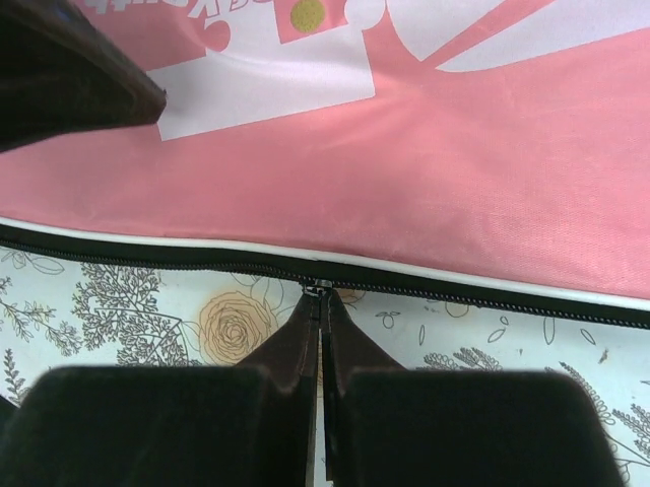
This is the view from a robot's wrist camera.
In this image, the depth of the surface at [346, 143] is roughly 13.8 centimetres.
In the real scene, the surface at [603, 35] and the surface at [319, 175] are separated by 9.7 centimetres, point to point.
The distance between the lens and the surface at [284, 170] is 14.2 centimetres.
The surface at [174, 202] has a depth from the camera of 14.5 centimetres.
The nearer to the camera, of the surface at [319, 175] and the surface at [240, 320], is the surface at [319, 175].
